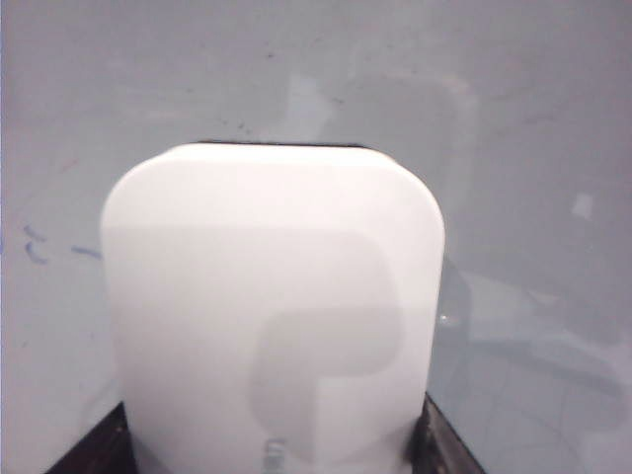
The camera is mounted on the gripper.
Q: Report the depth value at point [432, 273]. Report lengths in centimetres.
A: 7.4 centimetres
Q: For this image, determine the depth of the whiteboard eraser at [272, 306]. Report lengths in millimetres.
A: 73 millimetres
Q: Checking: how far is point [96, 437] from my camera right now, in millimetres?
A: 81 millimetres
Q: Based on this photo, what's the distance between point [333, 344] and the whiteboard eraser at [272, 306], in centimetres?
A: 1.2 centimetres
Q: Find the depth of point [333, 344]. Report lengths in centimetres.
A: 7.6 centimetres
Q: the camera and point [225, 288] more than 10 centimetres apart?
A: No
